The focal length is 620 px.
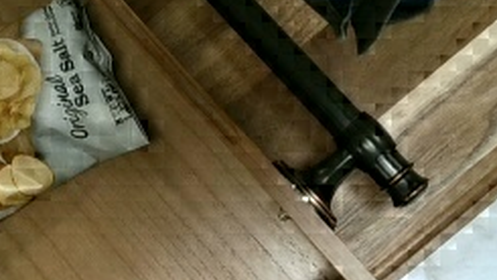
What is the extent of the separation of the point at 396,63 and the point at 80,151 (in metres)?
0.221

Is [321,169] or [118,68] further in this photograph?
[118,68]

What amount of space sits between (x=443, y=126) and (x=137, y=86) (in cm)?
21.0

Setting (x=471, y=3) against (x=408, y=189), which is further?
(x=471, y=3)

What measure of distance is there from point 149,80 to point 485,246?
0.254 metres

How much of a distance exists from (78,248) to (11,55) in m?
0.134

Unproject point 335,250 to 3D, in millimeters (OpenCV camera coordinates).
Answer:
(45, 57, 326)

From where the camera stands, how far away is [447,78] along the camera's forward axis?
432 mm

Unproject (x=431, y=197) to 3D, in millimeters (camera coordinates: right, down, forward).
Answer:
(122, 39, 423)

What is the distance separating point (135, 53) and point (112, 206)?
0.346ft

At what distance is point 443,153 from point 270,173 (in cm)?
15.1

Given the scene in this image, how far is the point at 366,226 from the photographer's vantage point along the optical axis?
0.422 m

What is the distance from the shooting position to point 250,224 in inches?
16.39

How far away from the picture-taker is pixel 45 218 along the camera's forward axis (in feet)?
1.386

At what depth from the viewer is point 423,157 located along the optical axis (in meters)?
0.426

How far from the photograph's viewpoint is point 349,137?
0.363 metres

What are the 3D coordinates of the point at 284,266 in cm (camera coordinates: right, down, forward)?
(2.4, 8.3, 41.1)

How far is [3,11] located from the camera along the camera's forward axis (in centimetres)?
44.4

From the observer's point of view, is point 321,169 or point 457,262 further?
point 457,262

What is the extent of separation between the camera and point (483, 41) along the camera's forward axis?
1.419 feet

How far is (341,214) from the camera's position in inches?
16.65
